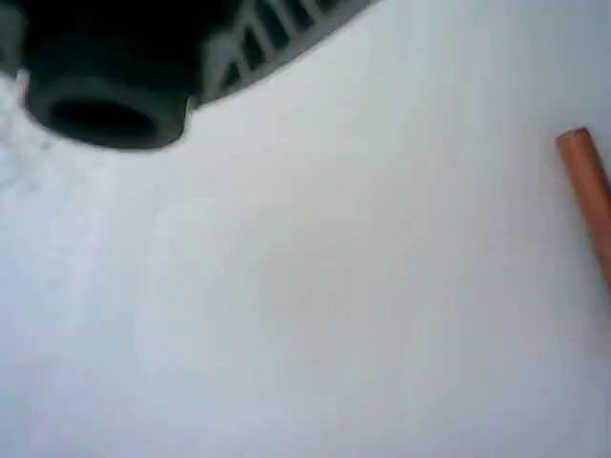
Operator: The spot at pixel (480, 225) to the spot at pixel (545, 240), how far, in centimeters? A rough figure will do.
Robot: roughly 4cm
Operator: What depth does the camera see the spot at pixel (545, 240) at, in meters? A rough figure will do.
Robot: roughly 0.24m
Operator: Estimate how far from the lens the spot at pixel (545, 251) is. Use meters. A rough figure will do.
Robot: roughly 0.24m
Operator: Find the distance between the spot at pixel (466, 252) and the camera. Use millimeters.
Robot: roughly 238mm
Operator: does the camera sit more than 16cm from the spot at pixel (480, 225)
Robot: yes
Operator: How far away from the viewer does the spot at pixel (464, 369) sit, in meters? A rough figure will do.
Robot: roughly 0.23m
